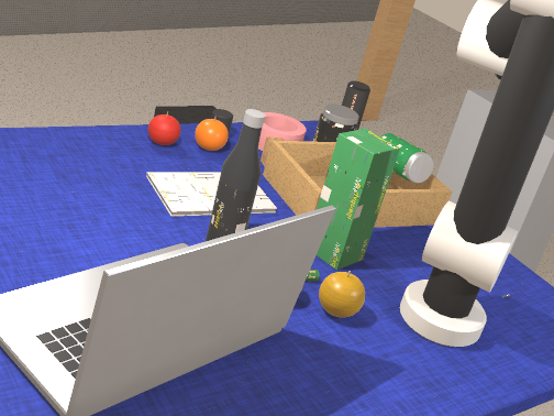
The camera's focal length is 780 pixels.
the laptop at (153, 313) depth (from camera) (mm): 844
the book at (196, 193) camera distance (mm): 1369
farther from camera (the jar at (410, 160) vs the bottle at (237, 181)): jar
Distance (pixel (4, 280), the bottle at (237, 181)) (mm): 350
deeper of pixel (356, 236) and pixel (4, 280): pixel (356, 236)
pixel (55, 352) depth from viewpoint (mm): 942
